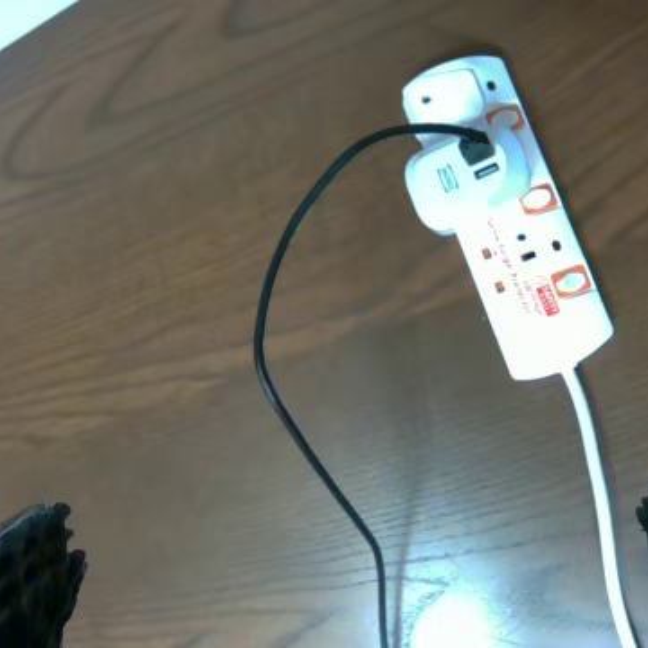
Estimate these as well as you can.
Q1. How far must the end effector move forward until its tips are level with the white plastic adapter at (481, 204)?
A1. It's 25.9 cm.

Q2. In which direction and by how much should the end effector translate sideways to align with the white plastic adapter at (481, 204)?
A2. Approximately 8.0 cm to the right.

